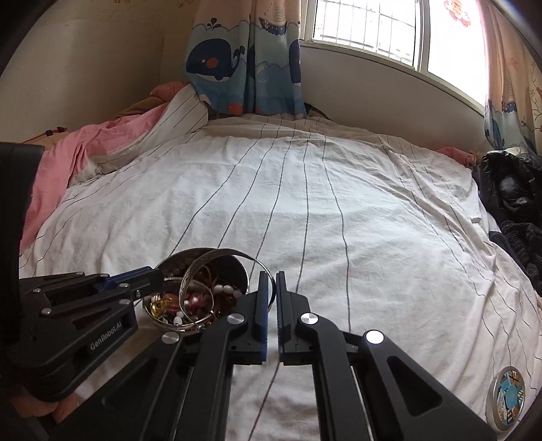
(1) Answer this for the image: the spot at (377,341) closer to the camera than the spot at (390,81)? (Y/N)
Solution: Y
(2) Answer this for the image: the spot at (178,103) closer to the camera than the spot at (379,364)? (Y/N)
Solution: N
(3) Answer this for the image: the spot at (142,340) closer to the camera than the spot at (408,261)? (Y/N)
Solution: Y
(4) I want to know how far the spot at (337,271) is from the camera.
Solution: roughly 22.3 centimetres
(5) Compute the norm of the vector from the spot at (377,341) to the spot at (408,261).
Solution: roughly 22.5 centimetres
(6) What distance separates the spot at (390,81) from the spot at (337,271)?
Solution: roughly 97.7 centimetres
